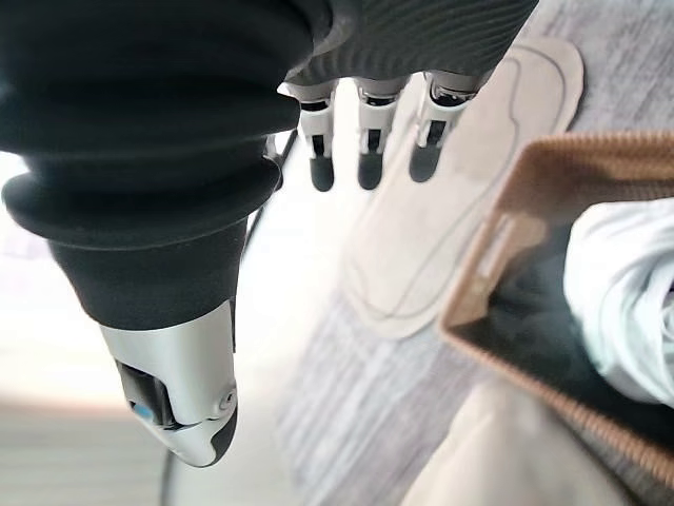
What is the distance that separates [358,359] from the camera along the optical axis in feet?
2.999

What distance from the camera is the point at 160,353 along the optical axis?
63mm

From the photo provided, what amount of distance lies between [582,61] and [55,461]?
276.3cm

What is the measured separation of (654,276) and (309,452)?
978 mm

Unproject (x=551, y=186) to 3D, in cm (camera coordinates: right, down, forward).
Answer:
(30.4, -11.1, 44.0)

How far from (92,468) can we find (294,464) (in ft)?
5.321

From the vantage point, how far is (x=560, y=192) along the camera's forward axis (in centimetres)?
44.5

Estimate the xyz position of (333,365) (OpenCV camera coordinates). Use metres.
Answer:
(0.032, 0.293, 1.005)

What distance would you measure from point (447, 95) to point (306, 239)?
1.247 m

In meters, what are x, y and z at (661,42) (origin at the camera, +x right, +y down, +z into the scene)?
(0.529, -0.354, 0.496)

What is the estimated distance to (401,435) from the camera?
73.1cm

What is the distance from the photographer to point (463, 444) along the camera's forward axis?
35.2 cm

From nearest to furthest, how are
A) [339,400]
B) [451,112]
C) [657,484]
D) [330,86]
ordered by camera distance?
[330,86] → [451,112] → [657,484] → [339,400]

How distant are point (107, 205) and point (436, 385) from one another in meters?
0.740

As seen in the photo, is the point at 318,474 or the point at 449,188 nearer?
the point at 449,188

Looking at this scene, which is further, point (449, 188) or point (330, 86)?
point (449, 188)

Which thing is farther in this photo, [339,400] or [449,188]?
[339,400]

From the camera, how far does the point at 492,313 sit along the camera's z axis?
431mm

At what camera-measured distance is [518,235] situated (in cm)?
44.8

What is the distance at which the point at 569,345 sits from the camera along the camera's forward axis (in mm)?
325

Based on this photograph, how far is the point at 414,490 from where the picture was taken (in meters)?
0.396

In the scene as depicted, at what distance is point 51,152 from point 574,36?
88.2 cm

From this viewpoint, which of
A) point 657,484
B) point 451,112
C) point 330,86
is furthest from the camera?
point 657,484
